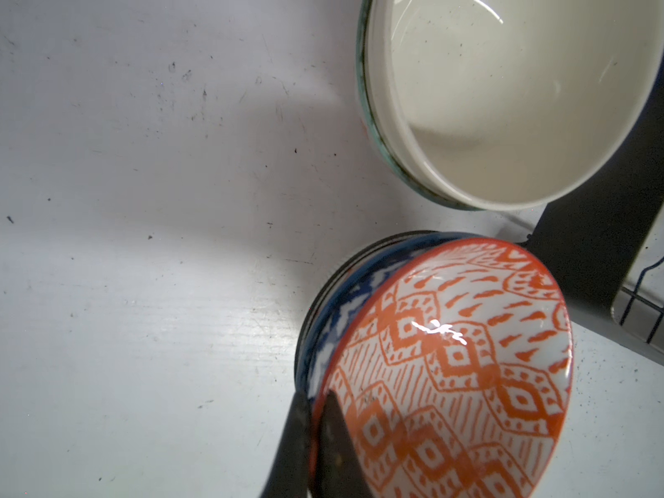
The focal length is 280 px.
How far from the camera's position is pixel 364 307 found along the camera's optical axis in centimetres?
8.4

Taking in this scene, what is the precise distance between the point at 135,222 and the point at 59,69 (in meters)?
0.075

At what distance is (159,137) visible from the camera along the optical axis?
140 mm

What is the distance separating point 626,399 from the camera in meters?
0.277

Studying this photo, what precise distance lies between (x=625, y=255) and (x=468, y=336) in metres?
0.078

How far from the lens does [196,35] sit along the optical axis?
5.38 inches

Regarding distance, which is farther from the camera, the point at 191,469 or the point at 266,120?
the point at 191,469

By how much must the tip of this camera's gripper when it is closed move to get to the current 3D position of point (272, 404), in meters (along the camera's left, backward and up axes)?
(0.032, -0.091, -0.048)

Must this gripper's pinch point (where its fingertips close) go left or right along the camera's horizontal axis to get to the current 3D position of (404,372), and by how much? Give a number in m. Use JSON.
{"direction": "right", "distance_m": 0.045}

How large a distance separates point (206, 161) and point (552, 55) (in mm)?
178

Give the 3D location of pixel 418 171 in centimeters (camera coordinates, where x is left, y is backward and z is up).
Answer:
(-3.2, -10.7, 2.7)

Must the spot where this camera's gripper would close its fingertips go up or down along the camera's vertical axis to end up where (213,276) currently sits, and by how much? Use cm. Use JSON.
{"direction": "up", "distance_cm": 3.4}

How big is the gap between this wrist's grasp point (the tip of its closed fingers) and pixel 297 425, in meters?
0.019

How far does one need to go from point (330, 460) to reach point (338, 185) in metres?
0.132

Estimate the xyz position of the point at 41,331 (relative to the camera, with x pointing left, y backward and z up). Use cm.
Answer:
(15.8, -14.1, -4.2)

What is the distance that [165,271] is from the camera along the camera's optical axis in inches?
6.02

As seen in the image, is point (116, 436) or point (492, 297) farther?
point (116, 436)

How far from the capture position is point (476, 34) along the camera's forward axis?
0.494 ft

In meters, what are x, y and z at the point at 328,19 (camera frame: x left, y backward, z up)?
(0.002, -0.152, 0.118)

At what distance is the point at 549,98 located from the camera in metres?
0.140

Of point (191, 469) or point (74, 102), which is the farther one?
point (191, 469)

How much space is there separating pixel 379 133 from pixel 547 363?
11.8 centimetres

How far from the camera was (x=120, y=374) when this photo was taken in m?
0.156

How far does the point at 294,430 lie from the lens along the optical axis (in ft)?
0.245

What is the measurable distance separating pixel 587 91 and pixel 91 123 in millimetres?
233
